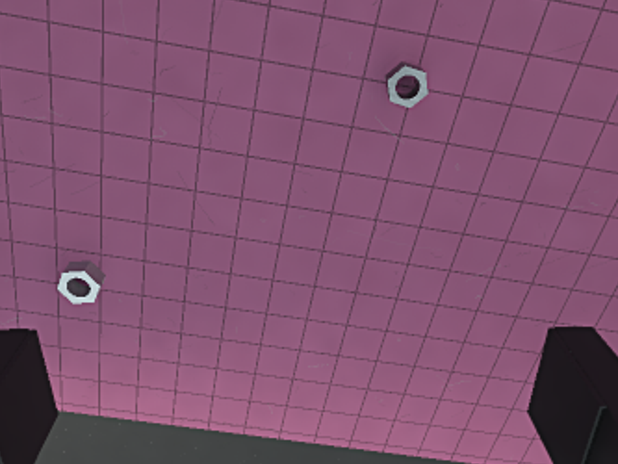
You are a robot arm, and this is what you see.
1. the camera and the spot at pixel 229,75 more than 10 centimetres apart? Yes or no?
Yes
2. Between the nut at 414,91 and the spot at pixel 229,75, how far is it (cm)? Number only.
8.1
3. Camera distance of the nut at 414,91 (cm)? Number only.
24.2
